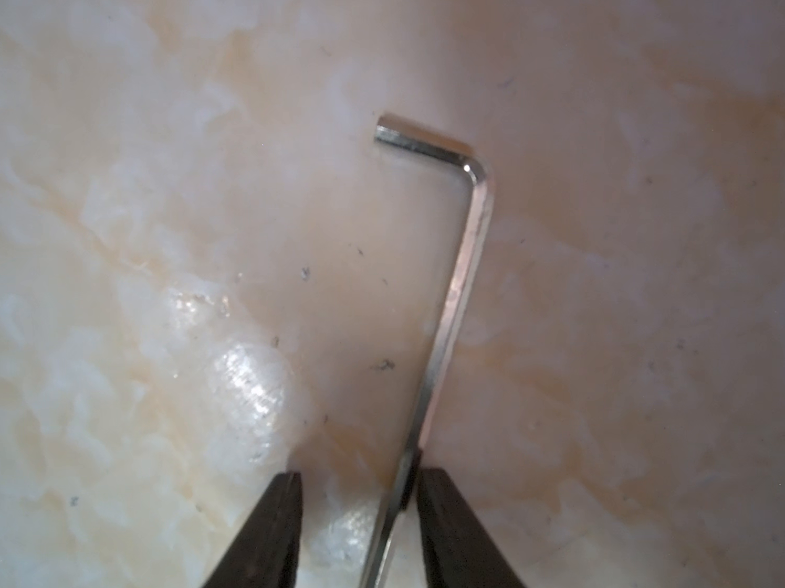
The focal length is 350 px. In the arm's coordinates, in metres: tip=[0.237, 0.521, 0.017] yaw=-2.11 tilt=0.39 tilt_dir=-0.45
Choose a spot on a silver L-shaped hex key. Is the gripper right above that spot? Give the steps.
Silver L-shaped hex key: at (399, 132)
Going straight down, the gripper lands at: (354, 497)
Gap right in the image ≈ 0.011 m
Gap up in the image ≈ 0.089 m
Image right, in the arm's axes = (cos(yaw), sin(yaw)) = (cos(-2.11), sin(-2.11)) = (-0.513, -0.858)
Image up, in the arm's axes = (-sin(yaw), cos(yaw)) = (0.858, -0.513)
Move = gap right × image right + gap up × image up = 0.011 × (-0.513, -0.858) + 0.089 × (0.858, -0.513) = (0.071, -0.055) m
New position = tip + move = (0.237, 0.521) + (0.071, -0.055) = (0.308, 0.466) m
Length of the move = √(0.071² + (-0.055)²) = 0.090 m
Lined up (within 0.02 m)? 0.090 ≥ 0.02, so no
